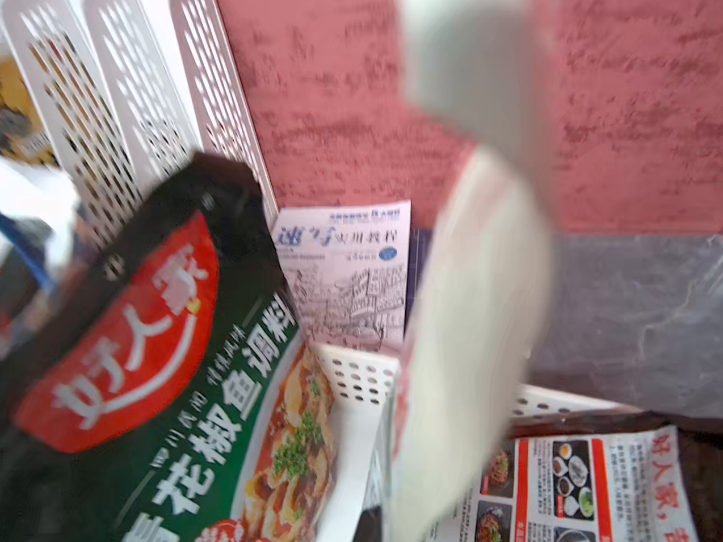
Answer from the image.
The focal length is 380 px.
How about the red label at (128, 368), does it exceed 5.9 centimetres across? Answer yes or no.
no

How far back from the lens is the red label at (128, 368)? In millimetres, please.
roughly 158 millimetres

